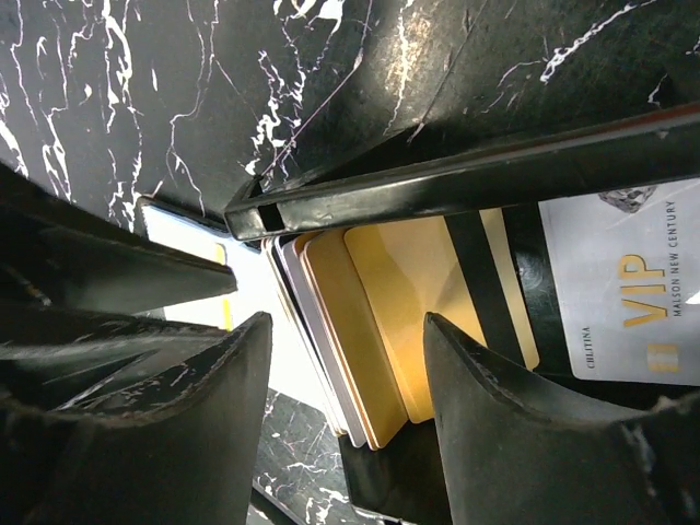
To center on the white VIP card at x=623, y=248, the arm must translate right.
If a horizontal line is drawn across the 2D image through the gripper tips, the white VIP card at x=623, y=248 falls above it.
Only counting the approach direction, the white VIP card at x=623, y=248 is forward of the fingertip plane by 14 mm.
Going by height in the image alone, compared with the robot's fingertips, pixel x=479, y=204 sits higher.
